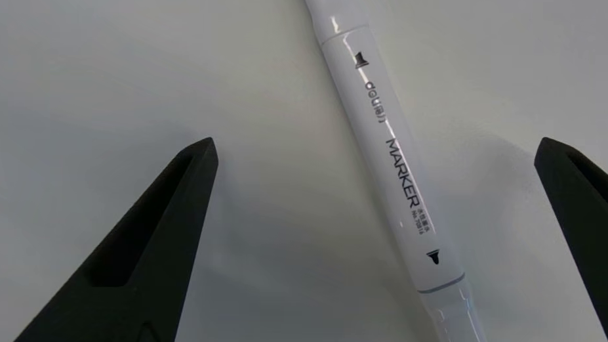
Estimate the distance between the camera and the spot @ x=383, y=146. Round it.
0.12 m

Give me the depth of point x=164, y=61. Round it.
0.14 m

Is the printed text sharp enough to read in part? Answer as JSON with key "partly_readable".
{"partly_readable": true}

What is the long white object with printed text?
A marker

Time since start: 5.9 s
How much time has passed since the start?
5.9 seconds have passed since the start.

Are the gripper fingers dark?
Yes, they are dark.

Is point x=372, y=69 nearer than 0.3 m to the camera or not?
yes

